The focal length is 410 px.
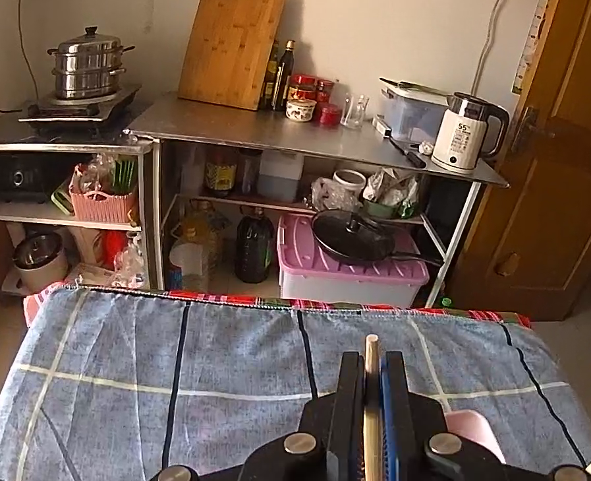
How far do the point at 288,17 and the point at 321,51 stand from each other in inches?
7.26

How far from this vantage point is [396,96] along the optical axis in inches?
51.26

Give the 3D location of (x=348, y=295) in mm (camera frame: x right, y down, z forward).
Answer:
(181, 189, 1368)

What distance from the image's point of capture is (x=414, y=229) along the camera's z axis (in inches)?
63.65

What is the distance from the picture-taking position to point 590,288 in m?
2.115

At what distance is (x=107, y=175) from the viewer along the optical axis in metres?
1.165

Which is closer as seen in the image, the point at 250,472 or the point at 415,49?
the point at 250,472

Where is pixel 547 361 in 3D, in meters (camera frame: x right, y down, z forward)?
(0.393, 0.194, 0.531)

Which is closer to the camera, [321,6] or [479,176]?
[479,176]

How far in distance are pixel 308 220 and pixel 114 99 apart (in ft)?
2.734

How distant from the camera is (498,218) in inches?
54.90

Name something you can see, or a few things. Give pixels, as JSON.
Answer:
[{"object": "pale chopstick", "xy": [371, 450]}]

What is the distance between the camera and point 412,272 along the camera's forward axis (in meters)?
1.387

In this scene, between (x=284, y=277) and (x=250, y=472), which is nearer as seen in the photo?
(x=250, y=472)

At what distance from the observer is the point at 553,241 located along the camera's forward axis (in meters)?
1.475

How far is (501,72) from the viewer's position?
56.49 inches

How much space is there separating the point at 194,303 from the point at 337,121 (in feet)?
3.477

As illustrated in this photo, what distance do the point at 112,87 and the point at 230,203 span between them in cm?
66.6
